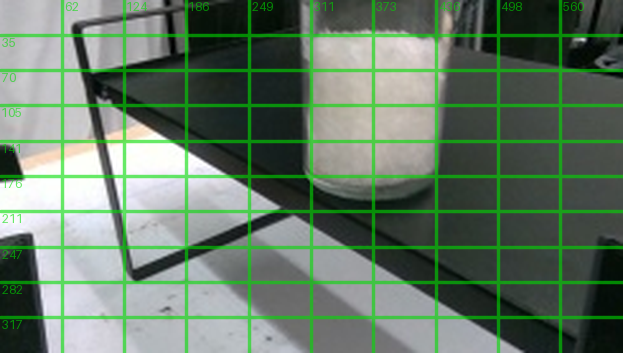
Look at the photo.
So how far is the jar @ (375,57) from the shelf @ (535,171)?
0.081 m
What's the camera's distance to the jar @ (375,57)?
0.166 m
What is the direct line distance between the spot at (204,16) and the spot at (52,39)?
0.608 m
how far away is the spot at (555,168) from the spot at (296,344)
0.191 m
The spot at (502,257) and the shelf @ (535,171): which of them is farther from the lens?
The shelf @ (535,171)
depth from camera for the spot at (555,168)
0.208 m
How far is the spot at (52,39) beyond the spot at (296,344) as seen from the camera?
1.402 m
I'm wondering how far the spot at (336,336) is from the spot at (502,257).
0.202 m
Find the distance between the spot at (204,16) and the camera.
2.141 m
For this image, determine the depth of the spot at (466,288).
0.149 m
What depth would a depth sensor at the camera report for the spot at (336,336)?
0.340 m
